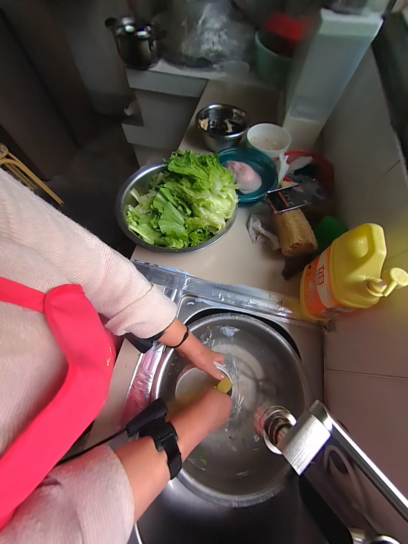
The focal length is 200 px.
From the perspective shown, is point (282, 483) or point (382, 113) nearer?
point (282, 483)

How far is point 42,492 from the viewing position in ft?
0.708

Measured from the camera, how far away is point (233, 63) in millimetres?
993

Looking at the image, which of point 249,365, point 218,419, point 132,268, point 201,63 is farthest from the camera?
point 201,63

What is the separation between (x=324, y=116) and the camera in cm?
71.3

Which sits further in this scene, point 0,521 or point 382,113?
point 382,113

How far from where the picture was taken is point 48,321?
188 mm

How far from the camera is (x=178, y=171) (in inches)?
18.13

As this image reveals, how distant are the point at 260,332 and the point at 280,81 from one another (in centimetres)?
126.1

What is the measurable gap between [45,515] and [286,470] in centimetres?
40.6

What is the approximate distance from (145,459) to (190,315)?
0.932 feet

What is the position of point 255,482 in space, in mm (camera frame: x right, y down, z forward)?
(101, 414, 384)

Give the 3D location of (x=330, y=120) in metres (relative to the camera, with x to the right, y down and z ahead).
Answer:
(0.464, -0.557, 0.719)

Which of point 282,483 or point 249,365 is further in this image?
point 249,365

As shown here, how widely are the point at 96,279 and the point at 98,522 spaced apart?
0.859ft

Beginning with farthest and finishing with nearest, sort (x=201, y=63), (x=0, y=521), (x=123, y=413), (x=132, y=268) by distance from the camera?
(x=201, y=63)
(x=123, y=413)
(x=132, y=268)
(x=0, y=521)

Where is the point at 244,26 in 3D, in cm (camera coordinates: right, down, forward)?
(21.0, -127.8, 101.9)

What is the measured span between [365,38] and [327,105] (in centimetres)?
16.9

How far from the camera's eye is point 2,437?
152 millimetres

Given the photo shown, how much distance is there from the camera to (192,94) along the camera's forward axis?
109.4 cm

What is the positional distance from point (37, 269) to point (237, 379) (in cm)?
47.6

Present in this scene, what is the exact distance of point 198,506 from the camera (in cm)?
44.7

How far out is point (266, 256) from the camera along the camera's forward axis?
1.932 feet
